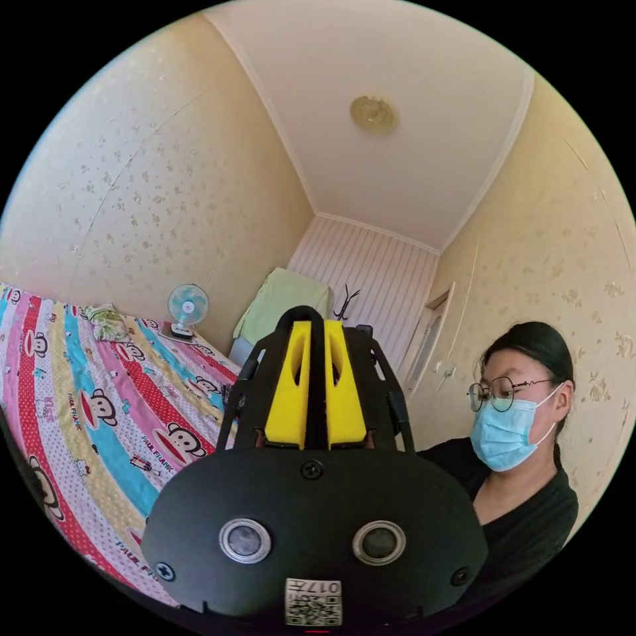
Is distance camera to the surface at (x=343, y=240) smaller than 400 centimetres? Yes
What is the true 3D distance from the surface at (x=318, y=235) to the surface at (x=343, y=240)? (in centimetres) 40.2 centimetres
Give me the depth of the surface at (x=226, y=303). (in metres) 2.007 metres
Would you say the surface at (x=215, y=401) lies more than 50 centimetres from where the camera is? Yes
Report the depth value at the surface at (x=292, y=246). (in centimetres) 267.1 centimetres
